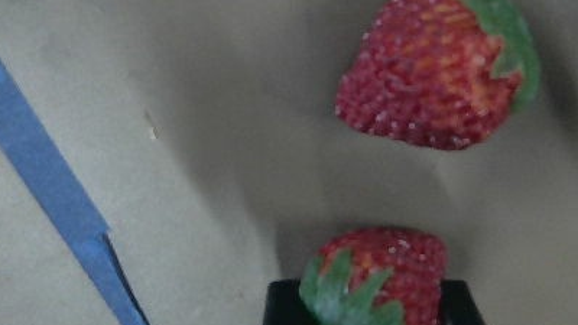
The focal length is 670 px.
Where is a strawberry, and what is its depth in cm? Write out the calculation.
Pixel: (447, 62)
Opposite edges: (362, 43), (536, 84)
Apparent size = √((536 - 362)² + (84 - 43)²) = 179 px
Real size ≈ 3.3 cm
Distance = focal length × real size / apparent size = 670 × 3.3 / 179 = 12.4 cm
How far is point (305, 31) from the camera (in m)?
0.140
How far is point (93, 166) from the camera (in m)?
0.144
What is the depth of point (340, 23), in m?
0.141
